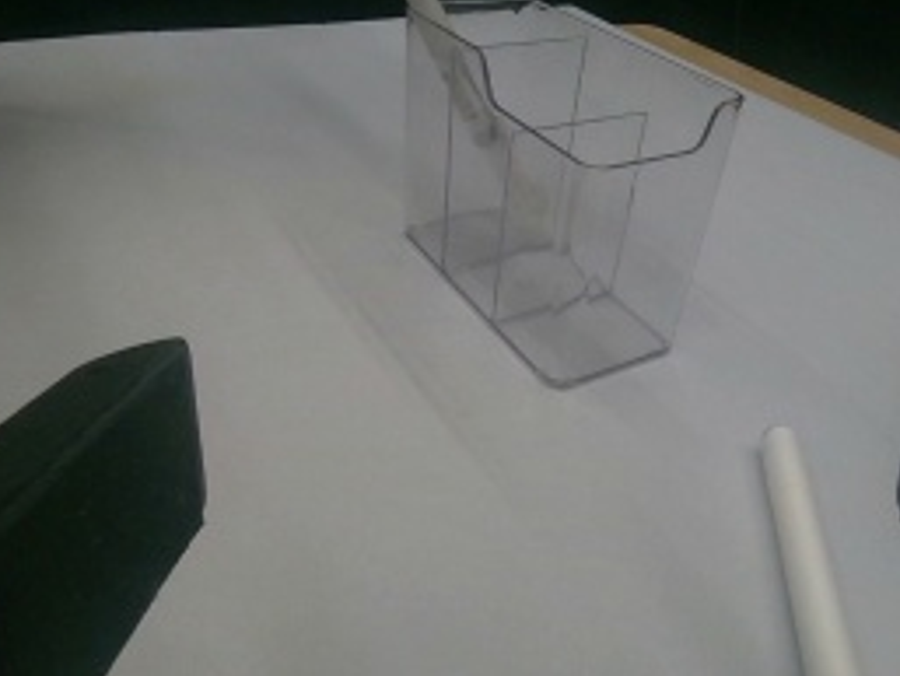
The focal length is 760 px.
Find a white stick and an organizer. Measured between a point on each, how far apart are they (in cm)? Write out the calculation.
White stick: at (828, 656), depth: about 18.7 cm
Organizer: at (509, 183), depth: about 25.8 cm
Gap in the image plane: about 14.9 cm
Depth gap = 25.8 - 18.7 = 7.1 cm
Total distance = sqrt(gap in the image plane^2 + depth gap^2) = sqrt(14.9^2 + 7.1^2) = 16.5 cm
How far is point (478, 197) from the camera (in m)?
0.28
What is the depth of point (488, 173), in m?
0.27
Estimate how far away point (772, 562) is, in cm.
22.0
